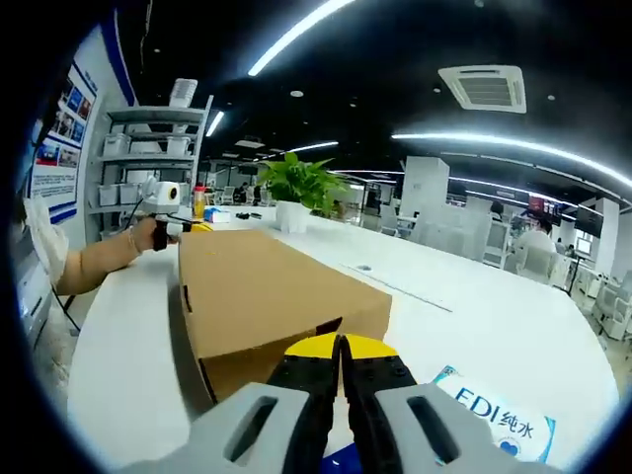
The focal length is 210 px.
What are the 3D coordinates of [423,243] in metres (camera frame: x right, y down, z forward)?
(0.534, 0.015, 1.148)

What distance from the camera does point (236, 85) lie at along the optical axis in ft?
7.954

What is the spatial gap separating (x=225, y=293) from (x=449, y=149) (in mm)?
5280

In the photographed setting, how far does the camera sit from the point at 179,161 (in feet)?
6.269

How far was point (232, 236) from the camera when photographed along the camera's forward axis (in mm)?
303

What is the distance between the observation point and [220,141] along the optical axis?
4.795 meters

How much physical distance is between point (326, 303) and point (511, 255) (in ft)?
9.225

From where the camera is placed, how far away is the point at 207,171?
459.0cm

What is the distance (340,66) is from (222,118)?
3.147m

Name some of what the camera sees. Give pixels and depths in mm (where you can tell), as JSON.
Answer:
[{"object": "blue-and-white packet", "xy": [499, 420]}, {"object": "plant", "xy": [294, 193], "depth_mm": 779}]

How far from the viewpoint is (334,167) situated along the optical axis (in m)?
5.238

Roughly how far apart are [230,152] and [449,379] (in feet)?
19.289

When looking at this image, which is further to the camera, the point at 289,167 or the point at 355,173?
the point at 355,173

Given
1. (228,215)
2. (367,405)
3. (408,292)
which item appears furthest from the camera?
(228,215)

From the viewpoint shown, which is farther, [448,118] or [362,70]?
[448,118]

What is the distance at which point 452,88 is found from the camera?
1.613m

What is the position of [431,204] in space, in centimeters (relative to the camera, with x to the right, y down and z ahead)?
(59.3, -21.7, 114.3)

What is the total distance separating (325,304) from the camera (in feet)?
0.477
